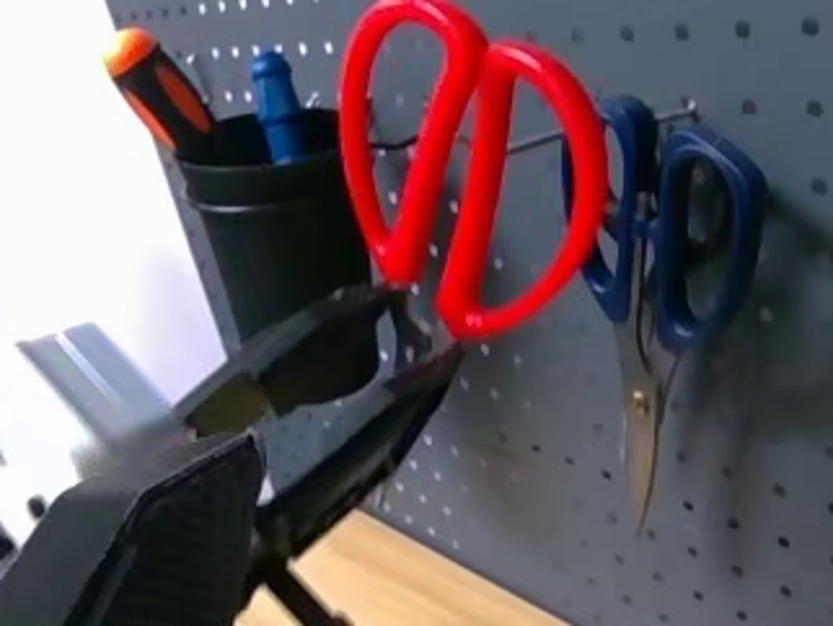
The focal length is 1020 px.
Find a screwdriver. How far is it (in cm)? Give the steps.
Location: (159, 91)
Edges: (114, 36), (212, 159)
Size in the image = √((212 - 114)² + (159 - 36)²) = 157 px
True size ≈ 6.0 cm
Depth = focal length × true size / size in the image = 1020 × 6.0 / 157 = 39.0 cm
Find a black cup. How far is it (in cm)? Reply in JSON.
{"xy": [280, 223], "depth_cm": 42.2}
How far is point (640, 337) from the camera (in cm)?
38.3
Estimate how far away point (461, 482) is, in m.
0.605
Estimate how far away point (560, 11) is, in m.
0.374
